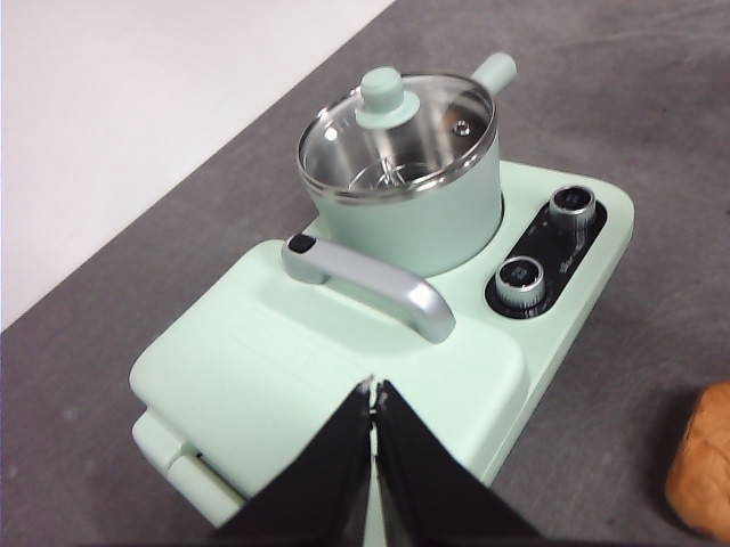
sideways and vertical correction to aim the gripper at the lid at [404, 136]?
a: right 22 mm, then down 32 mm
b: left 22 mm, then down 32 mm
c: right 22 mm, then up 32 mm
d: left 22 mm, then up 32 mm
c
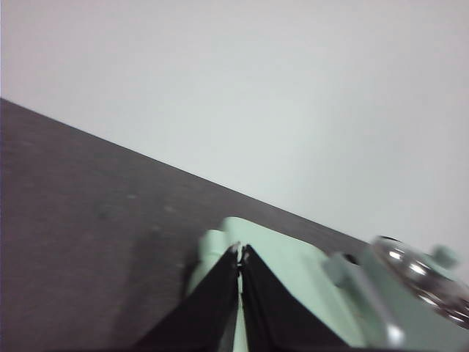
sideways and vertical correction to aim the gripper at the lid?
a: right 238 mm, then up 198 mm
b: right 238 mm, then down 198 mm
c: left 238 mm, then down 198 mm
d: left 238 mm, then up 198 mm
b
